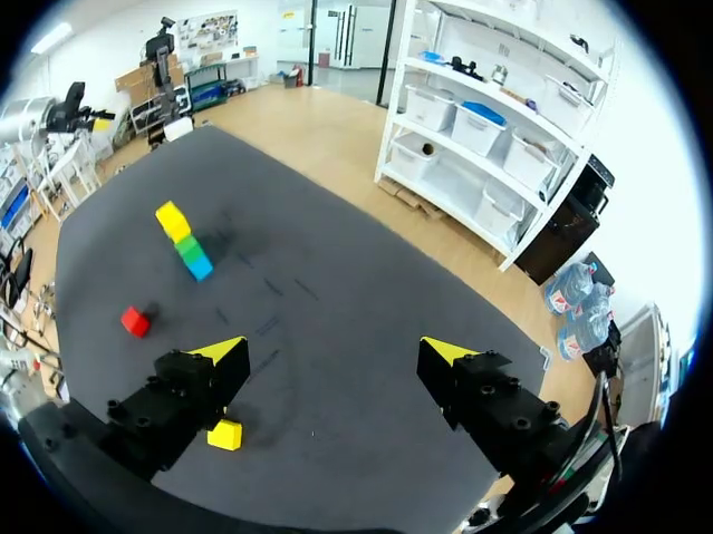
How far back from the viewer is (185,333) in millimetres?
251

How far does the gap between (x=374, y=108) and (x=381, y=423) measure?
337.7 centimetres

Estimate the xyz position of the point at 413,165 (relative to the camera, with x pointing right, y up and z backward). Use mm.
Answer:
(378, 658, -1409)

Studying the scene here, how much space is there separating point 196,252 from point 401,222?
1309mm

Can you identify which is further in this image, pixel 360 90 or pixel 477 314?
pixel 360 90

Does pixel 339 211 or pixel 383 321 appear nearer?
pixel 383 321

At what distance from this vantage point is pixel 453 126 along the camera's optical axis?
3.862 feet

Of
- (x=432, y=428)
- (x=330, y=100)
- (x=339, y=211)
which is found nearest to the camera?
(x=432, y=428)

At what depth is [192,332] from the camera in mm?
255

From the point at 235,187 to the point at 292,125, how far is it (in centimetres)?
217.0

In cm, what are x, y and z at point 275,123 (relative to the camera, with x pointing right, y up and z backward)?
(-86.0, 155.2, -208.9)

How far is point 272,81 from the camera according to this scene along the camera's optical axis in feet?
10.073

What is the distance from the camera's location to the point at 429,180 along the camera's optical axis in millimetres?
1482

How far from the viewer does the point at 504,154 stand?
1.132 metres

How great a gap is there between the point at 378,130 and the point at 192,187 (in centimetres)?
231.0

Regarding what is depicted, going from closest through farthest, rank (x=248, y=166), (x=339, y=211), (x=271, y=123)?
(x=339, y=211) → (x=248, y=166) → (x=271, y=123)

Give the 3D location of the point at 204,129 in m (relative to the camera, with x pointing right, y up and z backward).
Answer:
(-0.512, 0.468, -0.580)

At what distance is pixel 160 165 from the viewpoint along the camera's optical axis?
0.452 meters

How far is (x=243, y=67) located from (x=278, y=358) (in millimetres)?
4567

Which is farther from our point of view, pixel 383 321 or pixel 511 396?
pixel 383 321

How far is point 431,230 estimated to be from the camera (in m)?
1.452

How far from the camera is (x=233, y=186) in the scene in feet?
1.395

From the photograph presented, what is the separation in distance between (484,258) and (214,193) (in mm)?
1503
